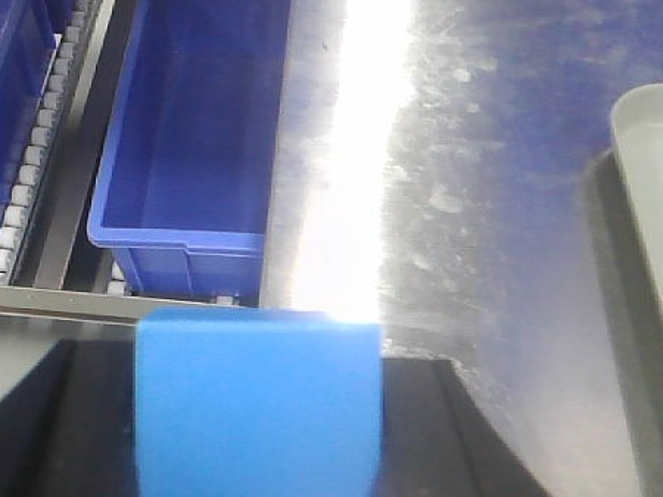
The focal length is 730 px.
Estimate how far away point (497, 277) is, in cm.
28.7
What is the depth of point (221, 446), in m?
0.096
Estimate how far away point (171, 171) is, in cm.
95.9
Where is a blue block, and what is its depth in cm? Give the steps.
Pixel: (261, 443)
Edge pixels: (134, 441), (380, 441)
Size in pixels = 380 - 134 = 246 px
Real size ≈ 3.2 cm
Distance = focal length · real size / size in pixels = 730 · 3.2 / 246 = 9.5 cm
